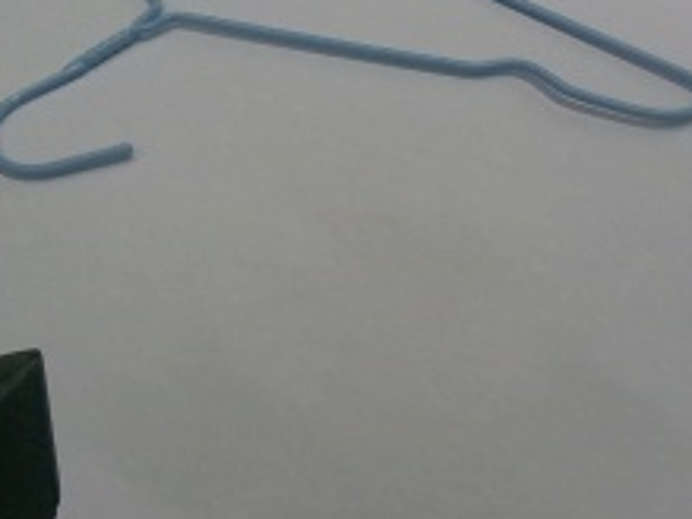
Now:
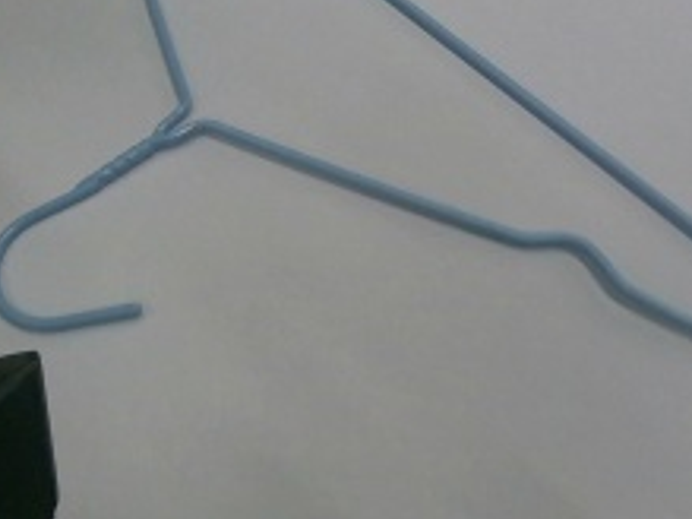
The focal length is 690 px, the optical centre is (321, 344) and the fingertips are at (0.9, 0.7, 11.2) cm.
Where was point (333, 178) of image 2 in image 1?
[297, 45]
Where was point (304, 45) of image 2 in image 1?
out of view
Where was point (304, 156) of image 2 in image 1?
[269, 28]
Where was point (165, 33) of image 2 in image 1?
out of view
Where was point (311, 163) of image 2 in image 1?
[276, 34]
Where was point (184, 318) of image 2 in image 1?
[174, 155]
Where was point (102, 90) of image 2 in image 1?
[79, 3]
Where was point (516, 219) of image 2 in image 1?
[465, 54]
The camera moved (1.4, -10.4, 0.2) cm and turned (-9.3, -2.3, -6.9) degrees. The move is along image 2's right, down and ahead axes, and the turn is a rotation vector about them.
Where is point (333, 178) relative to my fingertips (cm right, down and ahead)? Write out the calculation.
Same point in image 1: (297, 45)
Lens distortion: small
With the camera's turn undone = (297, 45) rotated by (9.3, 2.3, 6.9) degrees = (370, -98)
Disparity in y = -98 - 178 = -276 px
Pixels from centre = -98 - 344 = -442 px
Depth = (focal length * move down - pixels from centre * move ahead) / disparity = (690 * (-10.4) - (-442) * 0.2) / (-276) = (-7176 - (-88.4)) / (-276) = -7087.6 / (-276) = 25.7 cm
Right of the camera = (x - centre x) * depth / focal length = (333 - 321) * 25.7 / 690 = 0.4 cm
Down from the camera = (y - centre y) * depth / focal length = (178 - 344) * 25.7 / 690 = -6.2 cm
Offset = (right, down, depth) - fingertips = (0.4, -6.2, 25.7) - (0.9, 0.7, 11.2) = (-0.5, -6.9, 14.5) cm
Would closing now pinch that exact spot? no
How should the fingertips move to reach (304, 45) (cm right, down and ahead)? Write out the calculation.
Same point in image 1: out of view, so can't triangulate
Depth: about 27.7 cm
Right of the camera = (x - centre x) * depth / focal length = (304 - 321) * 27.7 / 690 = -0.7 cm
Down from the camera = (y - centre y) * depth / focal length = (45 - 344) * 27.7 / 690 = -12.0 cm
Offset = (right, down, depth) - fingertips = (-0.7, -12.0, 27.7) - (0.9, 0.7, 11.2) = (-1.6, -12.7, 16.5) cm
Would closing now pinch that exact spot? no
